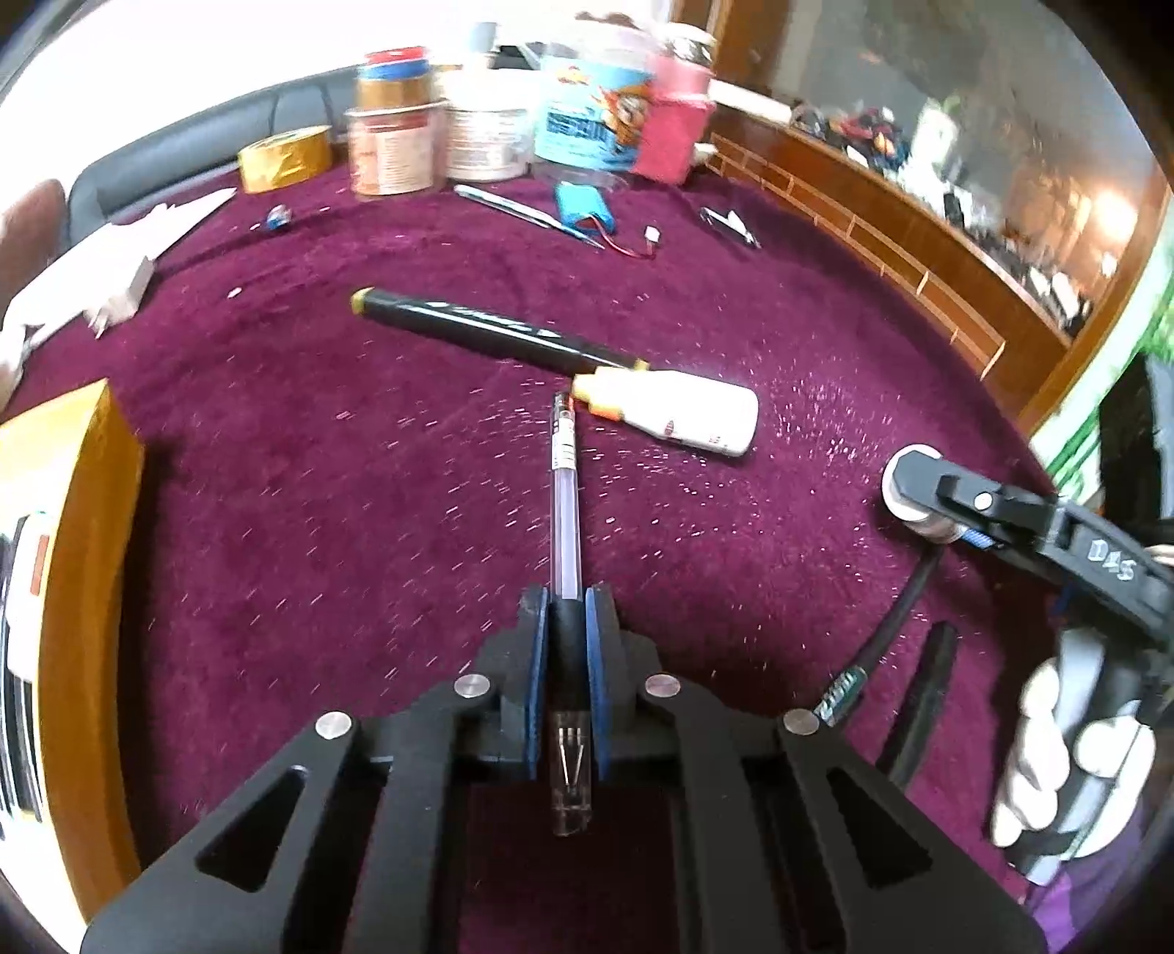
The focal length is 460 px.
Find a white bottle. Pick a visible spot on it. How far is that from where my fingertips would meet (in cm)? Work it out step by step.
Where the fingertips would meet: pixel (563, 601), depth: about 13.1 cm
White bottle: pixel (674, 405), depth: about 16.5 cm
Ahead = object depth - fingertip depth = 16.5 - 13.1 = 3.4 cm
Right of the fingertips: about 4.1 cm
Down from the fingertips: about -6.4 cm
Total distance = sqrt(ahead^2 + right^2 + down^2) = sqrt(3.4^2 + 4.1^2 + (-6.4)^2) = 8.3 cm
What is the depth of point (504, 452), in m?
0.168
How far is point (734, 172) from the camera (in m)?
0.972
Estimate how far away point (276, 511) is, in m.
0.139
